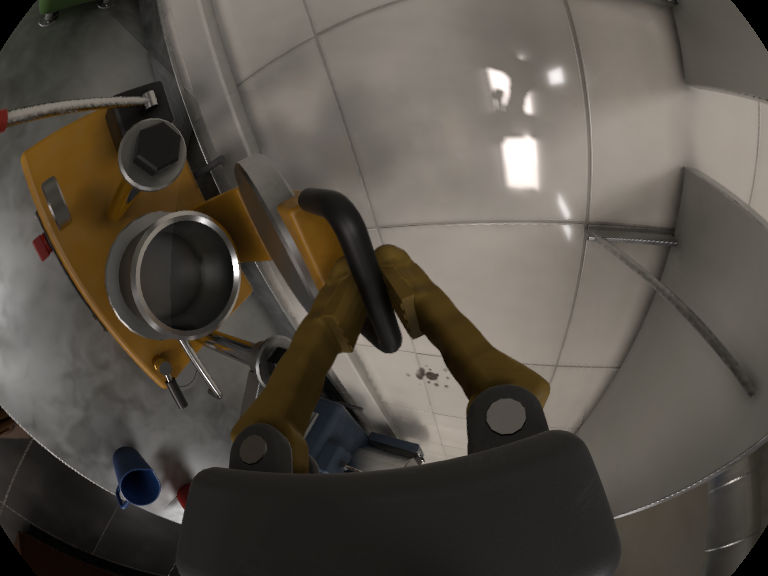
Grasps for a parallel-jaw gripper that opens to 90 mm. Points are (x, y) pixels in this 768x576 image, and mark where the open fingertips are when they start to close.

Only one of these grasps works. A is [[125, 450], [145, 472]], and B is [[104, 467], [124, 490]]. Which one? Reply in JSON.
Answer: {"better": "A", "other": "blocked"}

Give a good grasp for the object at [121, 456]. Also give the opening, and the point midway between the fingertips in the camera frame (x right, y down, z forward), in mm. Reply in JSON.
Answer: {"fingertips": [[112, 469], [148, 458]], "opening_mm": 89, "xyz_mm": [-477, 332, 270]}

